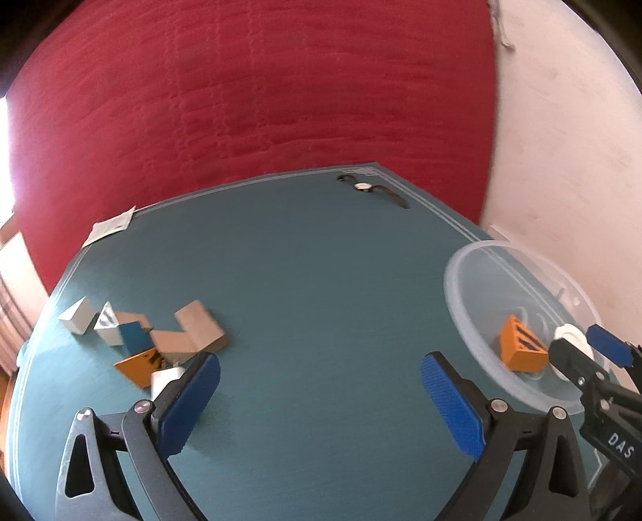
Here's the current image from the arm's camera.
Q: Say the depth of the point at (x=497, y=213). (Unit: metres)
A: Its depth is about 0.759 metres.
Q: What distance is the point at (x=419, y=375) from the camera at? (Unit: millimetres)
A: Its depth is about 174 millimetres.
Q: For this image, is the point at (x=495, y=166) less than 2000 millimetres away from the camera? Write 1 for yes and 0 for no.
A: 1
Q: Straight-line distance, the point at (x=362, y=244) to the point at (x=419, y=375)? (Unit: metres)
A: ~0.184 metres
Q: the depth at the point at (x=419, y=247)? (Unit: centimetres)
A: Approximately 30.6 centimetres.
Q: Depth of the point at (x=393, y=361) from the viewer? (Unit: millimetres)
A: The camera is 185 millimetres from the point at (x=393, y=361).
